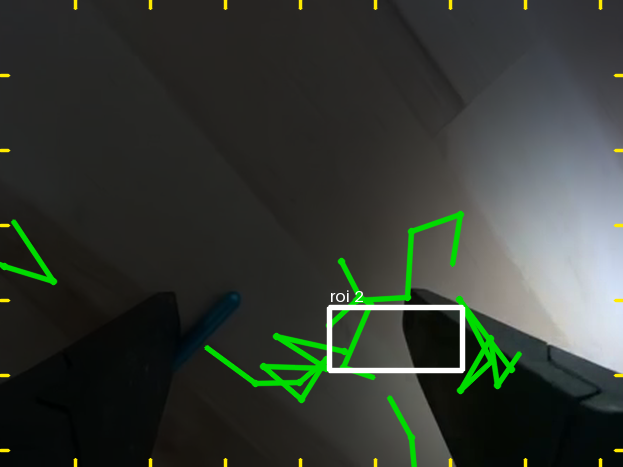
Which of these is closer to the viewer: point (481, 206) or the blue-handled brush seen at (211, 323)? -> blue-handled brush seen at (211, 323)
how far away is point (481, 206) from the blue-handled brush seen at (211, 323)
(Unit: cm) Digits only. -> 7.7
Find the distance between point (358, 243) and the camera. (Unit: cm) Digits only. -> 11.6
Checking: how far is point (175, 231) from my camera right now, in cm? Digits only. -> 9.9
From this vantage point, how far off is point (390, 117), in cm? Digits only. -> 11.3
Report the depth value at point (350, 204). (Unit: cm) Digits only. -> 11.3
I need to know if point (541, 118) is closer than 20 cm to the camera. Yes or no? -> Yes
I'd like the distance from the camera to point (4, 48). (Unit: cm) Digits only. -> 8.2
